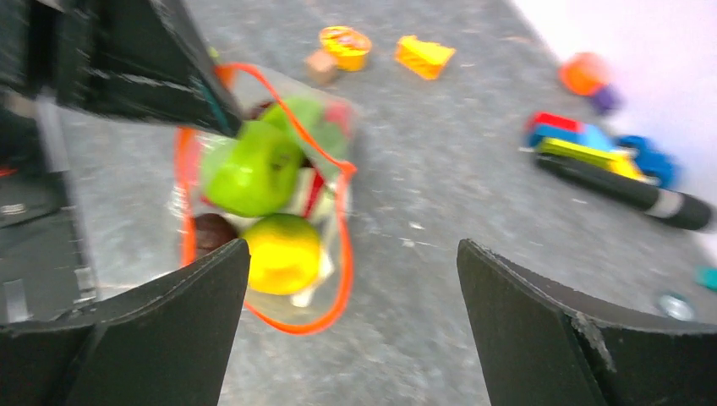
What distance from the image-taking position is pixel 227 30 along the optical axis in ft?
1.72

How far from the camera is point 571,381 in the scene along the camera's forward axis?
0.234 ft

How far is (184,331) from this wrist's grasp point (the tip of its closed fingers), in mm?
72

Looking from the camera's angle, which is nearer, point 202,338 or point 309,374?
point 202,338

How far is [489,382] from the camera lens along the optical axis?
0.379ft

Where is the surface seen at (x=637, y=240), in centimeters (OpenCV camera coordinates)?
(37.1, 4.8, 47.9)

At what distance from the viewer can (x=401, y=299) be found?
0.41m

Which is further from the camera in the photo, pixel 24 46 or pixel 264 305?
pixel 264 305

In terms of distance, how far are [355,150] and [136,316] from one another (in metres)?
0.42

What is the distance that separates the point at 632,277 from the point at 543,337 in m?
0.49

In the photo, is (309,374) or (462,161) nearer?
(309,374)

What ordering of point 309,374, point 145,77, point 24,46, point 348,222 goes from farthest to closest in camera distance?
point 348,222, point 309,374, point 145,77, point 24,46

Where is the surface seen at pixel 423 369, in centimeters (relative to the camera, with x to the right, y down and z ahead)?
(7.1, 17.5, 38.7)

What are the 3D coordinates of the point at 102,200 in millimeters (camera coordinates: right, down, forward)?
(-288, -5, 411)

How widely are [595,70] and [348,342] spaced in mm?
533

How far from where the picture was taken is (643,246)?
1.563 feet

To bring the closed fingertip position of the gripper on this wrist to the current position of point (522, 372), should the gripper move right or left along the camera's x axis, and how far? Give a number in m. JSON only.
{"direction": "right", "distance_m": 0.044}

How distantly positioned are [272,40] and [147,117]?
0.39m

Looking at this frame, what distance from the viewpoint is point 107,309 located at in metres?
0.08

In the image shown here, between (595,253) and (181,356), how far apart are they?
51.2 cm

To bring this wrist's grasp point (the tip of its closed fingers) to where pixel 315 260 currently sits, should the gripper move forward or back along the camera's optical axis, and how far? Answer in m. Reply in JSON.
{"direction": "forward", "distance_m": 0.160}

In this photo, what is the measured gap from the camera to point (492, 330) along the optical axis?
0.11 metres

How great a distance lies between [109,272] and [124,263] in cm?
1.7

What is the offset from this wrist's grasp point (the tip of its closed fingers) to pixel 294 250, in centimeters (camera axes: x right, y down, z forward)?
(-4.9, 2.1, 15.0)

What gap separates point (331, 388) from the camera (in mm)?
369

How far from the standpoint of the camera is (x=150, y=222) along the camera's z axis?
40.9 centimetres

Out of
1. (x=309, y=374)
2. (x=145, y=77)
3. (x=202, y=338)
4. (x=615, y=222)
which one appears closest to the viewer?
(x=202, y=338)
